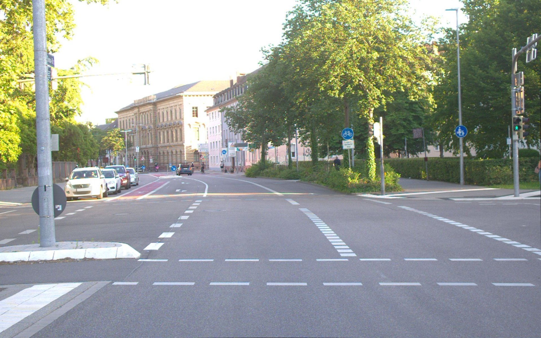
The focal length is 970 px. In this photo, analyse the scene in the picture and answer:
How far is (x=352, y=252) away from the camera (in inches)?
648

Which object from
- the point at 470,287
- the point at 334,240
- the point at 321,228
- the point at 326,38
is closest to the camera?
the point at 470,287

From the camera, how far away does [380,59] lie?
41423 millimetres

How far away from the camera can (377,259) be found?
15395 millimetres

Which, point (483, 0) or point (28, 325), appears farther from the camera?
point (483, 0)

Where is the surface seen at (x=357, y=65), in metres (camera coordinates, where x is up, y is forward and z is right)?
(4.24, 41.05, 3.76)

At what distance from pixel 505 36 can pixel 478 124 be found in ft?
25.1

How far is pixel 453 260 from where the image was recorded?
1524 centimetres

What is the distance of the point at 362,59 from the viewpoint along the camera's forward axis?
4023cm

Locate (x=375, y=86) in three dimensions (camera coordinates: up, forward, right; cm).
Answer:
(341, 4203, 465)

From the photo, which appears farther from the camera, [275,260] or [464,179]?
[464,179]

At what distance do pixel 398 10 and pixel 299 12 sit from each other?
8.18 meters

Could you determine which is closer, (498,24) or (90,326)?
(90,326)

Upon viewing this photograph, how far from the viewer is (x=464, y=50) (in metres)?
54.5

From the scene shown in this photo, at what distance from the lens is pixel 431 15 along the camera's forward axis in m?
41.2

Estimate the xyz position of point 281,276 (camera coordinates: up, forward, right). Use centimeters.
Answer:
(-150, 1317, 18)

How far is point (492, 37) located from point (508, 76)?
304 centimetres

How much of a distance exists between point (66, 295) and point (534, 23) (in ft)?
130

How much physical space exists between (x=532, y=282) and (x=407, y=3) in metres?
31.6

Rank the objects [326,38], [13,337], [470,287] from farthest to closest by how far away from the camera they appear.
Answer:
[326,38]
[470,287]
[13,337]

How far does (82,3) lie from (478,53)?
73.3 ft

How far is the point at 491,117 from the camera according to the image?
49.2 m

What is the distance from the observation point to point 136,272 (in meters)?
13.5
